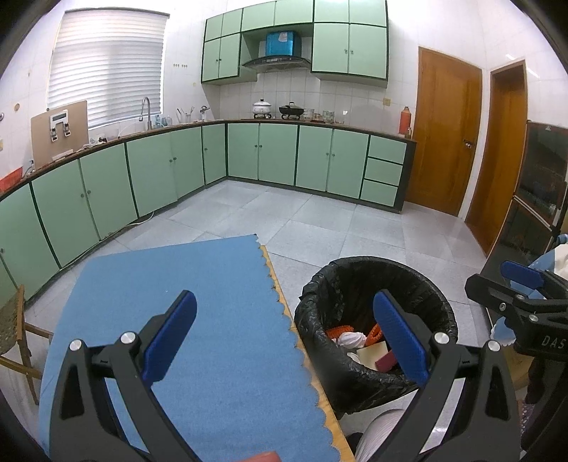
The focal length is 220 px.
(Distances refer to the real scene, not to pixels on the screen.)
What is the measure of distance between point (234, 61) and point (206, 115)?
896 millimetres

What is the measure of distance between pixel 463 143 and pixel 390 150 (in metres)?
1.249

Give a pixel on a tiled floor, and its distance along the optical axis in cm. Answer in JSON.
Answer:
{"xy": [319, 220], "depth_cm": 185.2}

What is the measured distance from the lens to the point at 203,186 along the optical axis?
2.333 meters

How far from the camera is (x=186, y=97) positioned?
2.193 m

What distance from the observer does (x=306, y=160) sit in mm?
2227

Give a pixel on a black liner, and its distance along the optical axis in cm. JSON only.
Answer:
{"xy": [376, 280], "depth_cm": 52.7}

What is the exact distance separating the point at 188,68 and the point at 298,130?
1.750 meters

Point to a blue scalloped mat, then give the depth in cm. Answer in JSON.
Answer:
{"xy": [202, 305], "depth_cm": 39.2}

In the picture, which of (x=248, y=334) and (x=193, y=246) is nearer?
(x=248, y=334)

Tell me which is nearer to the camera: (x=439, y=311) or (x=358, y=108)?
(x=439, y=311)

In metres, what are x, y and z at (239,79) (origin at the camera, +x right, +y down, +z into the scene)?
(-0.622, -2.015, 2.309)

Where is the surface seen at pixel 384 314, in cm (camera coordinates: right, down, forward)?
(4.8, 4.0, 9.5)

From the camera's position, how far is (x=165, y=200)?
1.853 metres

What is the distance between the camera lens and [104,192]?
1226 millimetres

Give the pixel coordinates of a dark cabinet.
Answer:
[539,192]

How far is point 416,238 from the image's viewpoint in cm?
167.7

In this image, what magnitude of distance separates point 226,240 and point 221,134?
2.230m

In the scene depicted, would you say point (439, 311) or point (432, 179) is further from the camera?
point (432, 179)

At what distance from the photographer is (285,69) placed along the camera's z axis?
2277 mm

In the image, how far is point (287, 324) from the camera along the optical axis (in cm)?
36.7

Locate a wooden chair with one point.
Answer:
[14,330]
